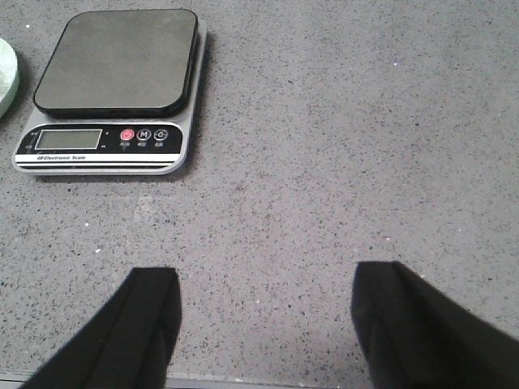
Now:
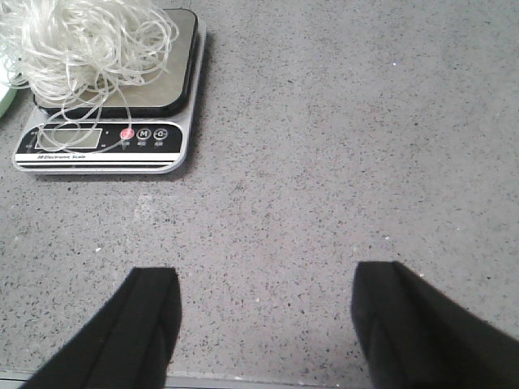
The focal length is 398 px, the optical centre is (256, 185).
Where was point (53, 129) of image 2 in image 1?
[53, 129]
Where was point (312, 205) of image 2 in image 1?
[313, 206]
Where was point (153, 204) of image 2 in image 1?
[153, 205]
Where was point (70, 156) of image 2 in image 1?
[70, 157]
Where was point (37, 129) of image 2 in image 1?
[37, 129]
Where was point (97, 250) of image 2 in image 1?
[97, 251]
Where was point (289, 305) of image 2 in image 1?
[290, 306]
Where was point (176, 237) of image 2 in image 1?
[176, 238]
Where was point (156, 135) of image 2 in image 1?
[156, 136]
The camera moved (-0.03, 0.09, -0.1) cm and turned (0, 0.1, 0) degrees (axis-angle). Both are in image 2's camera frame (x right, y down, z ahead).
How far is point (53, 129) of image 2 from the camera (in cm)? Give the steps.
Match in image 1: (53, 129)
Lens distortion: small
Corrected for the turn = (53, 129) rotated by (0, -0.1, 0) degrees = (52, 129)
Disparity in x = 52 - 53 = -1 px, too small to triangulate
Estimated depth ≈ 35.3 cm
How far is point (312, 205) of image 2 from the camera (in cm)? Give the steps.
Match in image 1: (313, 206)
Lens distortion: small
Corrected for the turn = (313, 206) rotated by (0, -0.1, 0) degrees = (312, 206)
Disparity in y = 206 - 205 = 1 px, too small to triangulate
Estimated depth ≈ 32.1 cm
